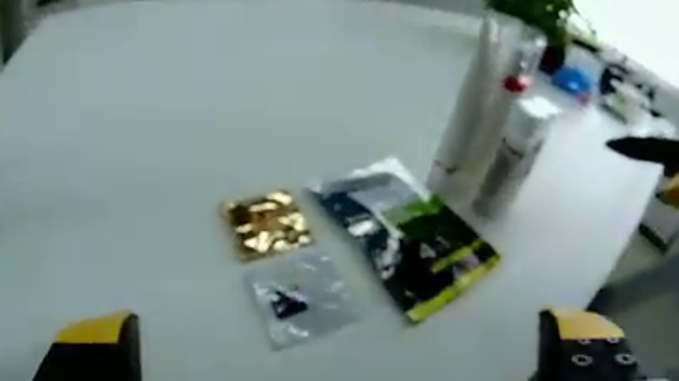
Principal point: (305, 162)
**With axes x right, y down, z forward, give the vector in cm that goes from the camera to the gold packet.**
(-4.9, 4.6, 27.8)

